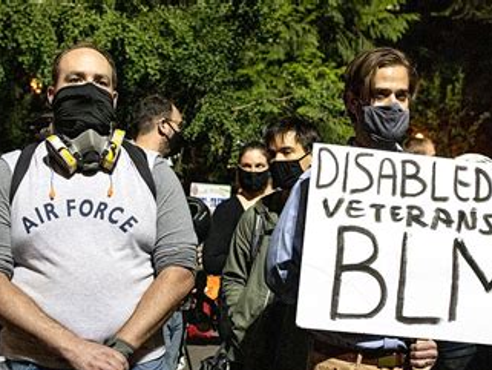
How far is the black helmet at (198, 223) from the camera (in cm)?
512.5
